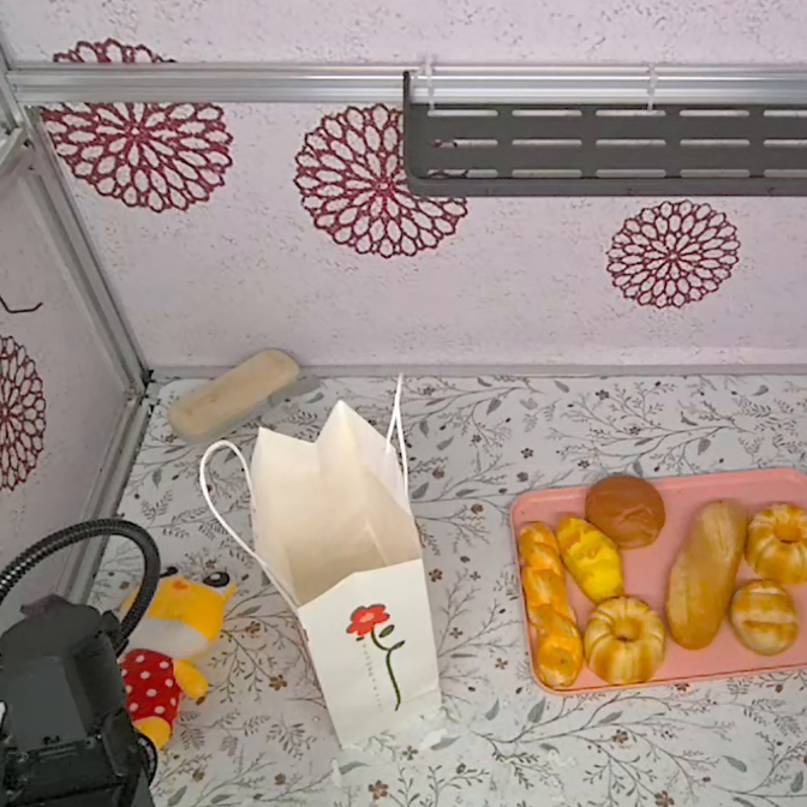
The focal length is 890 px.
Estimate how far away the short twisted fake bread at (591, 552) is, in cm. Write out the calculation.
Edges: (566, 515), (616, 590)
Physical size ≈ 10.3 cm
Size in pixels = sqrt((616 - 566)^2 + (590 - 515)^2) = 90 px
Distance from the camera = focal length * physical size / size in pixels = 890 * 10.3 / 90 = 101.9 cm
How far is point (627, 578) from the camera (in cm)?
101.9
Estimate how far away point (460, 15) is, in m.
0.908
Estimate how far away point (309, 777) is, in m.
0.890
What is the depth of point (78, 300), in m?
1.141
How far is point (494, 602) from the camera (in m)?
1.011
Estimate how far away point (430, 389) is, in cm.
122.3
